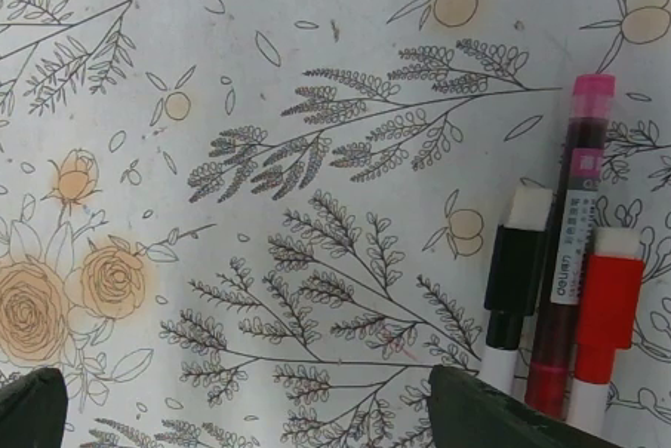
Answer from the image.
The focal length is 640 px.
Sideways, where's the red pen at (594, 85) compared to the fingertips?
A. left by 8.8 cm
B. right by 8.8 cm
B. right by 8.8 cm

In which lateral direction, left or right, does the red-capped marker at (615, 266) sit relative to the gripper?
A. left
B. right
B. right

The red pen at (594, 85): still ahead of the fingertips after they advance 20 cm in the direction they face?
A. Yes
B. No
B. No

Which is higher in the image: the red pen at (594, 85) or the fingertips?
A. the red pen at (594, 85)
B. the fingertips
A. the red pen at (594, 85)

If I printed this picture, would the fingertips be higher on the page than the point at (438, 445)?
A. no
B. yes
B. yes

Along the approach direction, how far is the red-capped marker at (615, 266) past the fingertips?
2.8 cm

